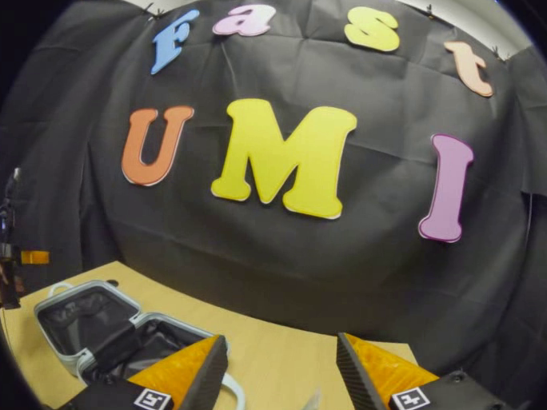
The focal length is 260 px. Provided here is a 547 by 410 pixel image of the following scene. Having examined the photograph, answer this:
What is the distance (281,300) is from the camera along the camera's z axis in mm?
740

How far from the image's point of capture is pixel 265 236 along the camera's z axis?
0.740m

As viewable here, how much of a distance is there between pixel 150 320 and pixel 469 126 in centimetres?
109.3

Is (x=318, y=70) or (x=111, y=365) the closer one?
(x=111, y=365)

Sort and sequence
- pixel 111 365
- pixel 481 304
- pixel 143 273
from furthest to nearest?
1. pixel 143 273
2. pixel 481 304
3. pixel 111 365

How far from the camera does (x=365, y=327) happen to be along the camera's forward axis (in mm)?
686

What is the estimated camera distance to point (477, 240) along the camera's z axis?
618 mm

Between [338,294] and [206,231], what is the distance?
0.451 m

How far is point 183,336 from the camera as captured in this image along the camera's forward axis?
1.649ft

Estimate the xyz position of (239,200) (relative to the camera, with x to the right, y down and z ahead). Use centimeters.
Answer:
(-9.9, -1.9, 77.1)

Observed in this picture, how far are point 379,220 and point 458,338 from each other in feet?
1.868

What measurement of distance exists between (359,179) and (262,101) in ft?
1.283

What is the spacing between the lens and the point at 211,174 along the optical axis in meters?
0.788

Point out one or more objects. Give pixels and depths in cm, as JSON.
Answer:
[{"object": "counter", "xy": [283, 369], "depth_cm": 49.3}]

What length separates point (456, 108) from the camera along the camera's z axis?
63.3 centimetres

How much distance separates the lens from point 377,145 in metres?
0.689

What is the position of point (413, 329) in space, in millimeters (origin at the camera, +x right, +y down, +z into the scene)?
(446, 424, 650)

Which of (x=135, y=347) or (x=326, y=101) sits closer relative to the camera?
(x=135, y=347)
